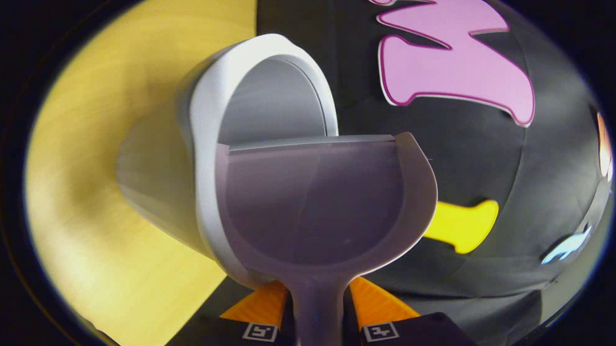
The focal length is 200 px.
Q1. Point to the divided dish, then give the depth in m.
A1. There isn't a divided dish in this view.

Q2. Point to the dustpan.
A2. (318, 207)

